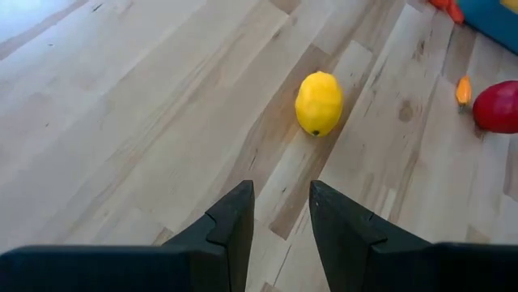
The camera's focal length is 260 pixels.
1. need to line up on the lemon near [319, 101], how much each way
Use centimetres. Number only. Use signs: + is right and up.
+4.6, +1.1
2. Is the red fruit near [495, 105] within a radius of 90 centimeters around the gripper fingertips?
Yep.
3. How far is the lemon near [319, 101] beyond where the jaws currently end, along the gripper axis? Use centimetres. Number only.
15.6
